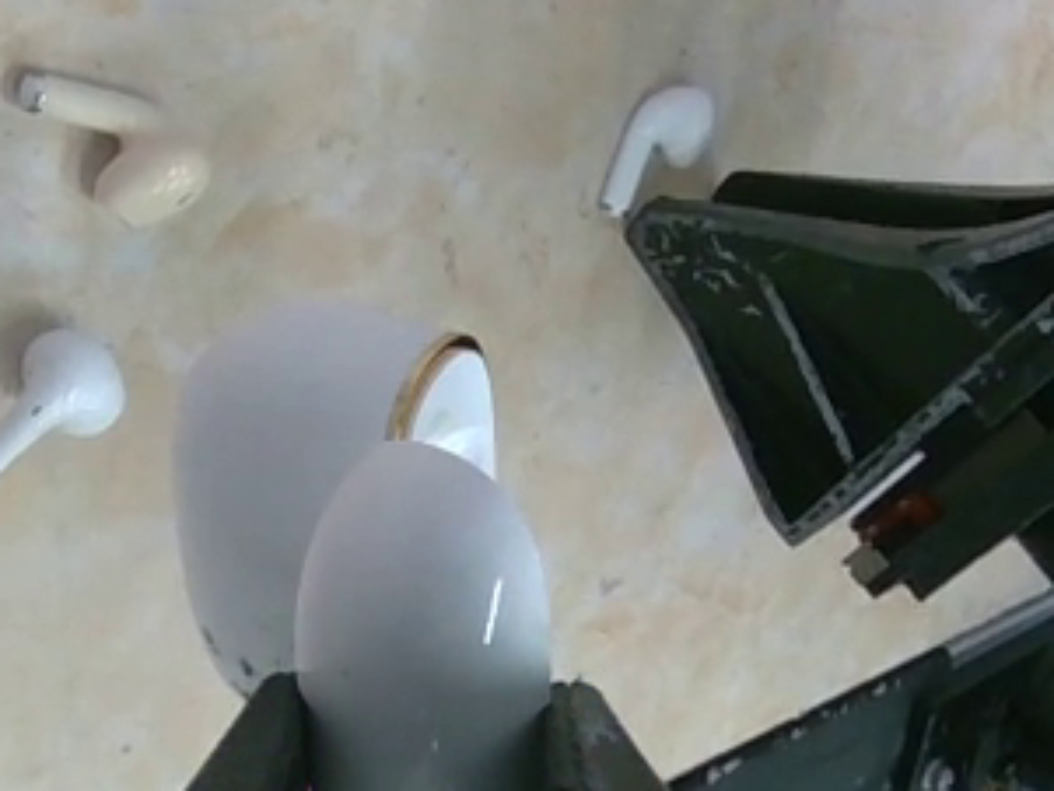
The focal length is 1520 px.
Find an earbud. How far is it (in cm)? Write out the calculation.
Position in the image: (155, 173)
Edges: (44, 70), (182, 208)
Span in pixels = sqrt((182 - 44)^2 + (208 - 70)^2) = 195 px
True span: about 2.9 cm
Depth = focal length * true span / span in pixels = 1520 * 2.9 / 195 = 22.6 cm
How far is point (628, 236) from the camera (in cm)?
32.8
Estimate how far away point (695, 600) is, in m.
0.422
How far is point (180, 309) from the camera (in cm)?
25.9
